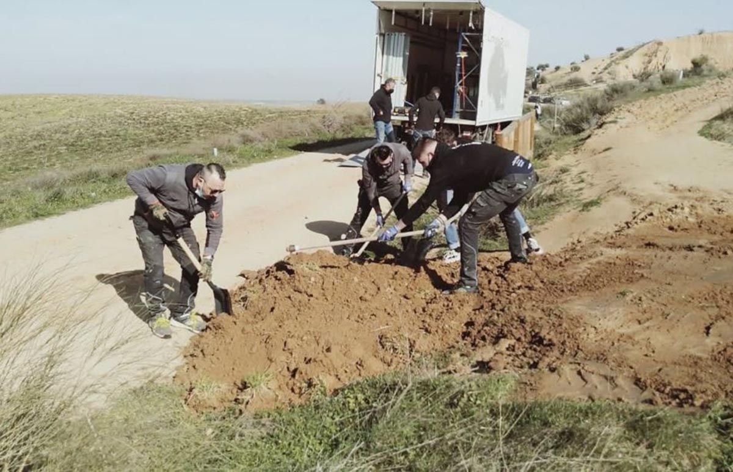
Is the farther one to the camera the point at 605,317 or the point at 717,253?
the point at 717,253

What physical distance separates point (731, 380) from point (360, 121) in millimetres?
23969

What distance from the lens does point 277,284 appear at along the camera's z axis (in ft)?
21.9

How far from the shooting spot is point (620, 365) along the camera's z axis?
4.46m

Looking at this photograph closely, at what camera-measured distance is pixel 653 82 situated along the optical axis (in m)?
29.4

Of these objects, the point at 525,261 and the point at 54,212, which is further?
the point at 54,212

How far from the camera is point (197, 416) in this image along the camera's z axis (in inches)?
188

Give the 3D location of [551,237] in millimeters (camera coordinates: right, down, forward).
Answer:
(2532, 25, 9016)

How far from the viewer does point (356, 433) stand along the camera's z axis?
163 inches

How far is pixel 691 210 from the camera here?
884cm

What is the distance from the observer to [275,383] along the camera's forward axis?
16.7 ft

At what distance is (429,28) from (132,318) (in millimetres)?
13948

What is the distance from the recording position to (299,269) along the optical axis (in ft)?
22.3

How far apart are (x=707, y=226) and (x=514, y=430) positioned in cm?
564

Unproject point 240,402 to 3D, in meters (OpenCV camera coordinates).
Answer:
(-0.94, 1.24, 4.94)

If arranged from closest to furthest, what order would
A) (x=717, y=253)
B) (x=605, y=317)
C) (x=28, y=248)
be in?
(x=605, y=317) → (x=717, y=253) → (x=28, y=248)

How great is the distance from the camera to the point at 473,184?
664 cm

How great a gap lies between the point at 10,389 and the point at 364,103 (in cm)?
3631

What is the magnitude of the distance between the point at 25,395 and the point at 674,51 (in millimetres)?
69466

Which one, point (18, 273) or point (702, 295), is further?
point (18, 273)

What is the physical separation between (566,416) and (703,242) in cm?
432

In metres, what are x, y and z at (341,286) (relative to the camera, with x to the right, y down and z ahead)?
(-0.25, 0.50, 6.56)

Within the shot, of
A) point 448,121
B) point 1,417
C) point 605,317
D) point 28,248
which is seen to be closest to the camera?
point 1,417
